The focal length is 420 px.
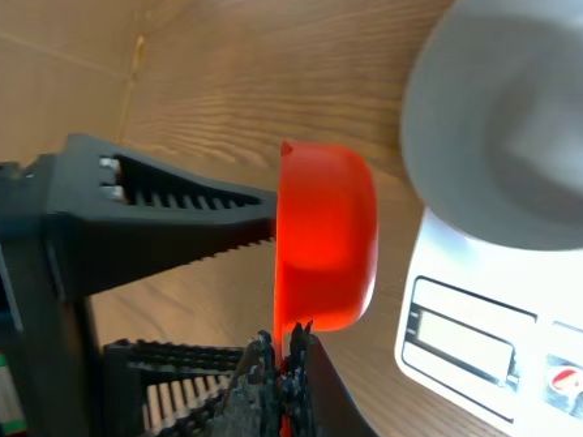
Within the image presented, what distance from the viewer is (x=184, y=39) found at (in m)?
0.646

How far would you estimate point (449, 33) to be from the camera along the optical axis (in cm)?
19.0

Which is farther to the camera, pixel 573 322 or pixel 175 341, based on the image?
pixel 175 341

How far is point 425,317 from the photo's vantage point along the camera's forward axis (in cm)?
24.6

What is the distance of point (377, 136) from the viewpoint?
1.048 feet

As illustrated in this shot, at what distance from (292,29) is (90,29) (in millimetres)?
524

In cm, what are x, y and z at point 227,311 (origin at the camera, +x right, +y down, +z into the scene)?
(-6.7, 9.6, 43.7)

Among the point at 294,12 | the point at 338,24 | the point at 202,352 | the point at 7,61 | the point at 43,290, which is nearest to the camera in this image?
the point at 43,290

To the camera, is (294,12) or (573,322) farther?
(294,12)

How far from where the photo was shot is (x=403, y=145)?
195mm

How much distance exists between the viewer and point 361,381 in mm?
295

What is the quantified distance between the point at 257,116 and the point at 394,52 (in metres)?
0.173

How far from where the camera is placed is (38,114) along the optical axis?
73.2cm

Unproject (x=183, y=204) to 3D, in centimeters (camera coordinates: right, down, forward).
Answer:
(-3.6, -0.5, 14.0)

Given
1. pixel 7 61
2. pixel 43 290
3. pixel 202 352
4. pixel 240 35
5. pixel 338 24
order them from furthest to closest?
pixel 7 61, pixel 240 35, pixel 338 24, pixel 202 352, pixel 43 290

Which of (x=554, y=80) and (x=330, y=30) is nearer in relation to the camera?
(x=554, y=80)

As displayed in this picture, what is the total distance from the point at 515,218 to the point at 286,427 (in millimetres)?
157

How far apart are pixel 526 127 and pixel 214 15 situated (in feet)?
1.617

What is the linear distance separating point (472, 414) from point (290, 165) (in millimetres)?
191

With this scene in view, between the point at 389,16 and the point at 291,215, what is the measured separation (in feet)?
0.950

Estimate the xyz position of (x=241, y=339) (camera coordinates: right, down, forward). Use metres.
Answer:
(-0.049, 0.119, 0.412)

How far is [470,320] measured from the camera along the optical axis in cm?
22.5

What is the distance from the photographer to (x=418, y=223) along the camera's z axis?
28.1cm
